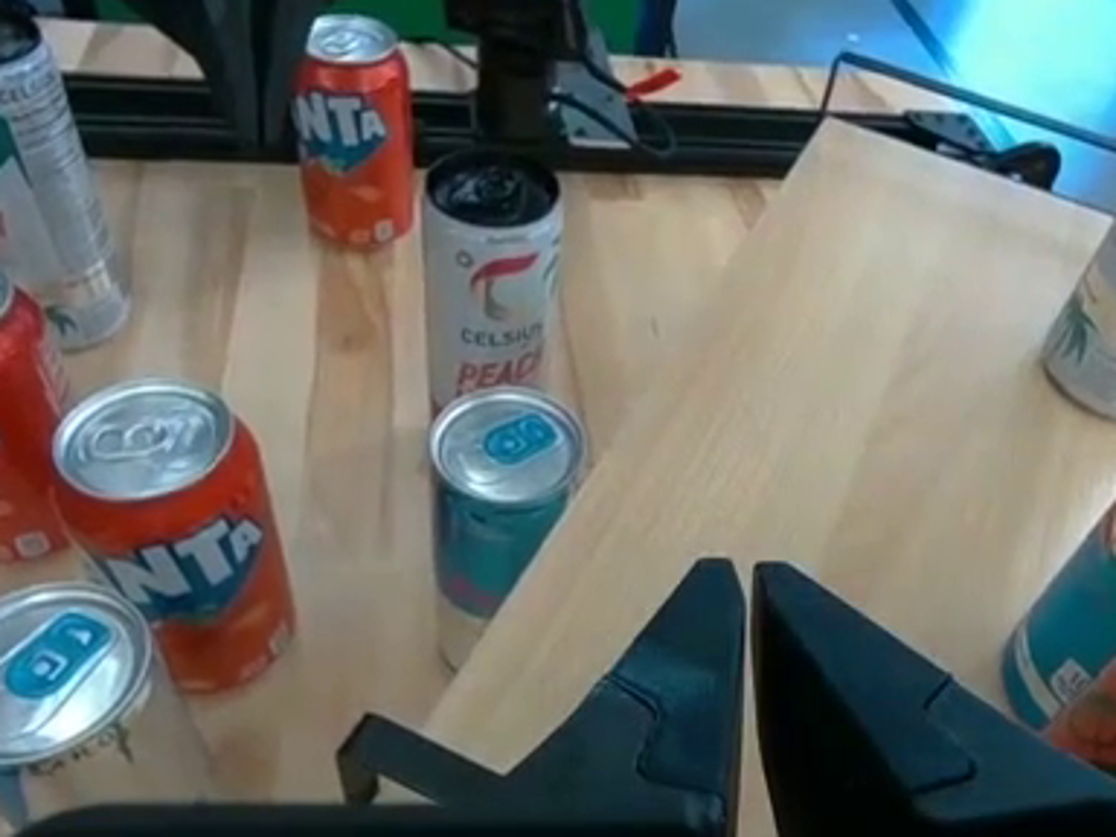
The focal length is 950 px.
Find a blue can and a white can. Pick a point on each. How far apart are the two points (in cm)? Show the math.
Blue can: at (501, 437), depth ≈ 31.9 cm
White can: at (489, 193), depth ≈ 37.8 cm
Gap in the image plane ≈ 9.9 cm
Depth gap = 37.8 − 31.9 = 5.9 cm
Distance = √(gap in the image plane² + depth gap²) = √(9.9² + 5.9²) = 11.5 cm
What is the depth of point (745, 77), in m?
0.832
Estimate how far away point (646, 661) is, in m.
0.078
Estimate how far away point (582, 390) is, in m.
0.530
